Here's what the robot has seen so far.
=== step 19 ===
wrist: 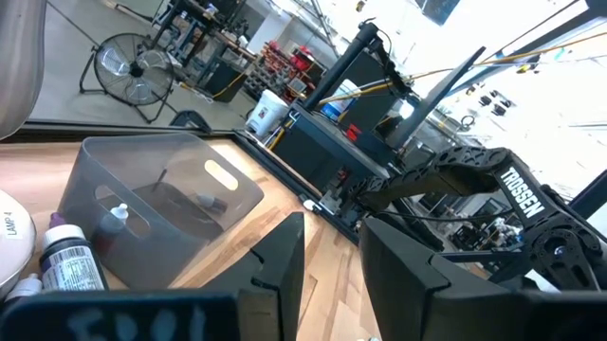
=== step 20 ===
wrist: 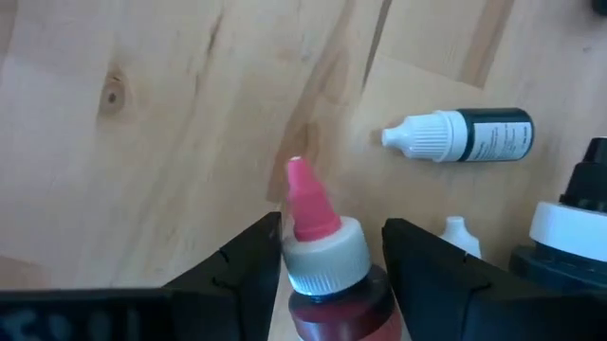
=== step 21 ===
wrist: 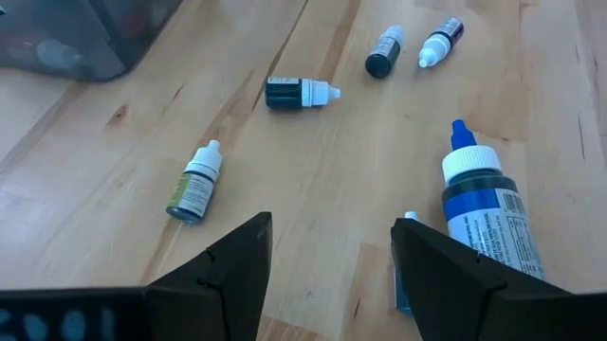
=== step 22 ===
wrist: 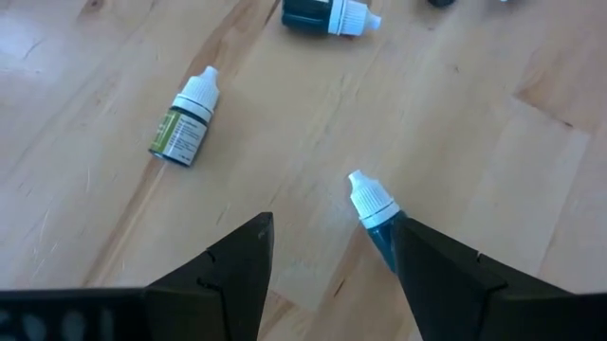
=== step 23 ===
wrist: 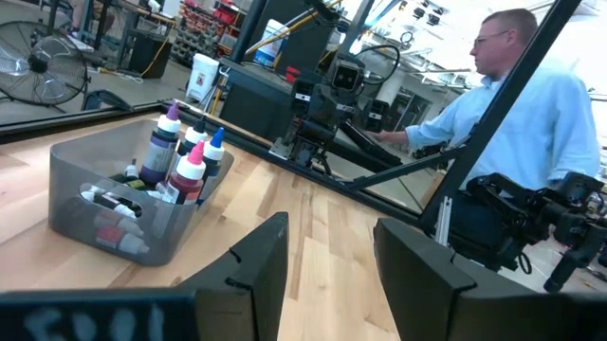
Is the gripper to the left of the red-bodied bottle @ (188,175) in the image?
No.

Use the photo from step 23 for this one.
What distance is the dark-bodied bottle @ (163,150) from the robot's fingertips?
~283 mm.

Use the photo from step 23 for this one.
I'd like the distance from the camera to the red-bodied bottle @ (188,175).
~290 mm.

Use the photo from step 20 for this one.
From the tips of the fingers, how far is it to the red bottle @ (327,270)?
~23 mm.

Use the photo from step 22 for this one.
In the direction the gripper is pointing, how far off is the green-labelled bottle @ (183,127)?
~34 mm.

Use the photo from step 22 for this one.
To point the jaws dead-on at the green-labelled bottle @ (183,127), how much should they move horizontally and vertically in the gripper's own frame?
Left: 63 mm, up: 29 mm.

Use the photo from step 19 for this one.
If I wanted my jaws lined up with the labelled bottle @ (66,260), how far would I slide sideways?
Left: 176 mm.

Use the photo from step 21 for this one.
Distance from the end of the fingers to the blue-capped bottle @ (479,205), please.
~75 mm.

